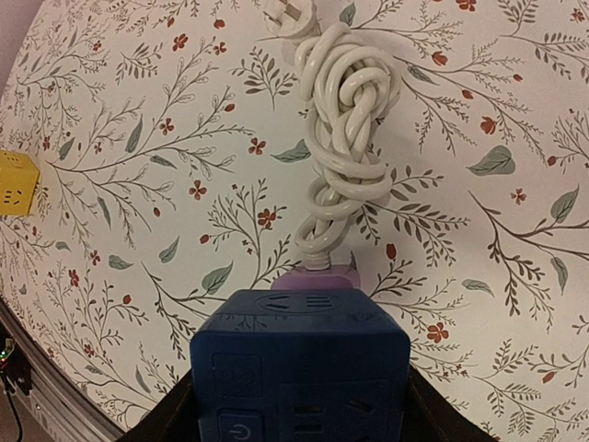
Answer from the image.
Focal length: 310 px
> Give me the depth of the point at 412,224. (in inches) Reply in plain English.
The image puts the point at 412,224 at a depth of 7.3 inches.
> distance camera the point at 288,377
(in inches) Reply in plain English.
The camera is separated from the point at 288,377 by 2.9 inches.
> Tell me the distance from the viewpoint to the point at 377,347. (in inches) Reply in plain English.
Measured from the camera, the point at 377,347 is 2.9 inches away.
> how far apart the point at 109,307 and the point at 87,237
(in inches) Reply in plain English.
From the point at 109,307 to the point at 87,237 it is 2.7 inches.
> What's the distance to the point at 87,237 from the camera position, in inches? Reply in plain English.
The distance between the lens and the point at 87,237 is 10.0 inches.
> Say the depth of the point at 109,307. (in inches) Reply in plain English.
The depth of the point at 109,307 is 9.7 inches.
